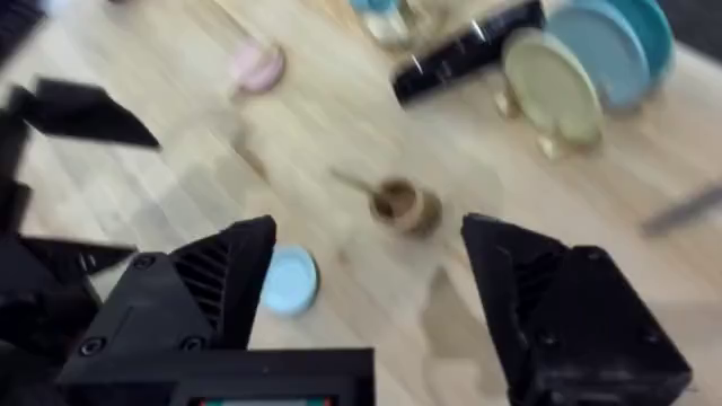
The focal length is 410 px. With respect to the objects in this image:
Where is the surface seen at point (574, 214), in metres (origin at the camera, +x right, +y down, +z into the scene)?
(0.208, 0.018, 0.411)

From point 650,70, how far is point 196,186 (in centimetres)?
53.3

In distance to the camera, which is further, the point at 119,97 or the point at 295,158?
the point at 119,97

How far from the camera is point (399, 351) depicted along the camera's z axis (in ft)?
1.435

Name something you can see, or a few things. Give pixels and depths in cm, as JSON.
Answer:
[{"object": "pink plate", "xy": [256, 67], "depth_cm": 57.3}, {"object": "container", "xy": [405, 208], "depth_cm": 44.0}]

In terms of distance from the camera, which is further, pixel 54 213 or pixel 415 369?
pixel 54 213

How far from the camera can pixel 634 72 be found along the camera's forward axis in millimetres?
340

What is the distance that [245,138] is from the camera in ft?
1.861

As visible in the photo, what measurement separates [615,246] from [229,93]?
1.704ft

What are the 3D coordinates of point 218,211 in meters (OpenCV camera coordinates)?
(-0.197, 0.019, 0.552)

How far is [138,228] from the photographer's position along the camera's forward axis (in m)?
0.589

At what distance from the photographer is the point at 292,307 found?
0.475m

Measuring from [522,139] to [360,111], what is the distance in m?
0.196

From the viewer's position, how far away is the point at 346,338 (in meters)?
0.459

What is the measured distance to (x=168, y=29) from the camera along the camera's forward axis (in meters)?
0.675

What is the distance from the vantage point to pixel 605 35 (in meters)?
0.345

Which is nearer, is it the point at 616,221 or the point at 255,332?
the point at 616,221

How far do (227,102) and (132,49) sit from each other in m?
0.242
